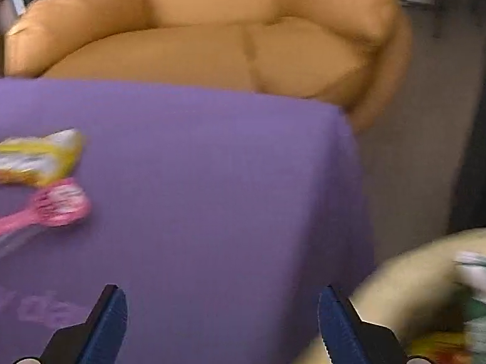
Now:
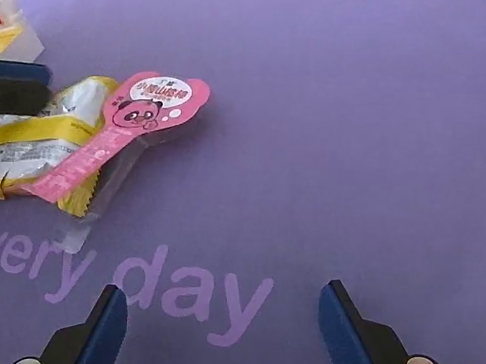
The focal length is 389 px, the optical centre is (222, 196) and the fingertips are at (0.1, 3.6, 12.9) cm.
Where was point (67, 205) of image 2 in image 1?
[0, 262]
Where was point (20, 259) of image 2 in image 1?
out of view
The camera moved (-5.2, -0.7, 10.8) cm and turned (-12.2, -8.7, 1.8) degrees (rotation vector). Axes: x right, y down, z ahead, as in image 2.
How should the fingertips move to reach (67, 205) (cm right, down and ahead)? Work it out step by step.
In image 1: (0, 262)
Lens distortion: too large to triangulate
Depth by eye ≈ 15.1 cm
Right of the camera ≈ -6.4 cm
Down from the camera ≈ 0.4 cm
From the fingertips = (right, down, depth) - fingertips = (-6.4, 0.4, 15.1) - (0.1, 3.6, 12.9) = (-6.5, -3.2, 2.2) cm
Would the fingertips close on that exact spot? no
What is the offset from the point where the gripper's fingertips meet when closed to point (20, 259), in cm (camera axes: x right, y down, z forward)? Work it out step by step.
In image 1: out of view, so can't triangulate
Depth by eye ≈ 16.2 cm
Right of the camera ≈ -9.4 cm
Down from the camera ≈ 2.9 cm
From the fingertips = (right, down, depth) - fingertips = (-9.4, 2.9, 16.2) - (0.1, 3.6, 12.9) = (-9.5, -0.7, 3.3) cm
Would the fingertips close on that exact spot? no
